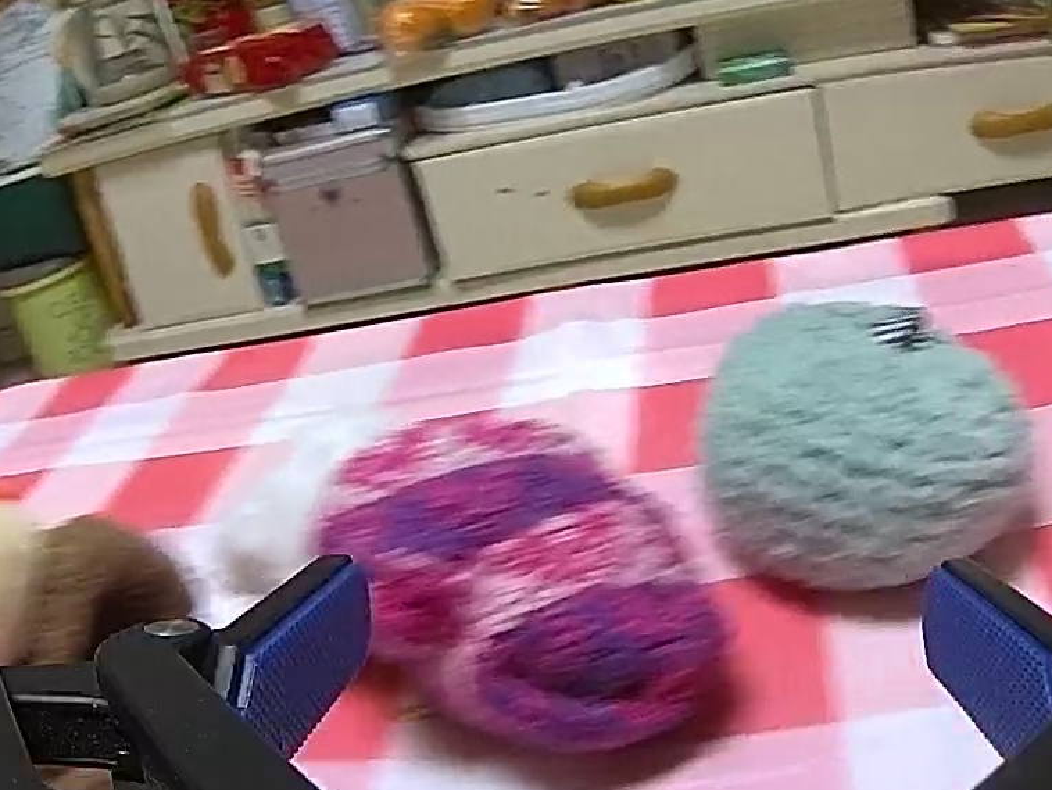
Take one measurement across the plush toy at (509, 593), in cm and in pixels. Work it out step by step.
Actual span: about 6.4 cm
Opposite edges: (386, 660), (661, 512)
Apparent span = sqrt((661 - 386)^2 + (660 - 512)^2) = 312 px
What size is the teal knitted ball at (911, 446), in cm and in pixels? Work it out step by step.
Actual span: about 7.6 cm
Opposite edges: (700, 446), (1030, 446)
Apparent span = 1030 - 700 = 330 px
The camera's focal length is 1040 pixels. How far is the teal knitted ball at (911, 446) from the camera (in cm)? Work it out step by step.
Distance from the camera = focal length * actual span / apparent span = 1040 * 7.6 / 330 = 24.0 cm
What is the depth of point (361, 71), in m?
1.253
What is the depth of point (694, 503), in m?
0.281
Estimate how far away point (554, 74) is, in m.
1.311
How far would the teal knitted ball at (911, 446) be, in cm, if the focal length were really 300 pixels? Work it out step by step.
Distance from the camera = focal length * actual span / apparent span = 300 * 7.6 / 330 = 6.9 cm
